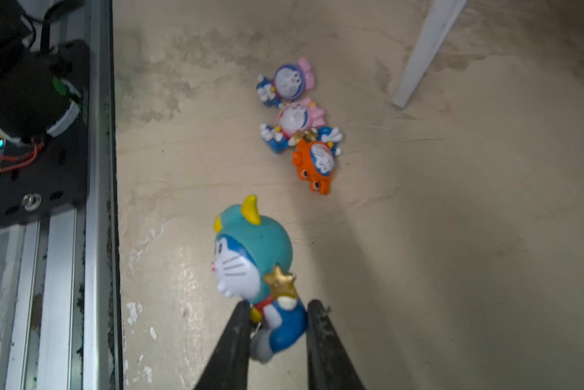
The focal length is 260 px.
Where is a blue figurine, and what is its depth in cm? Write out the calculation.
Position in the image: (253, 257)
Opposite edges: (224, 295), (291, 262)
Apparent size = √((291 - 224)² + (295 - 262)²) = 75 px
Actual size ≈ 2.4 cm
Depth = focal length · actual size / apparent size = 260 · 2.4 / 75 = 8.3 cm
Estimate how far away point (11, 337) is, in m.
0.18
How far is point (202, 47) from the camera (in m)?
0.29
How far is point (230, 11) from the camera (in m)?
0.32
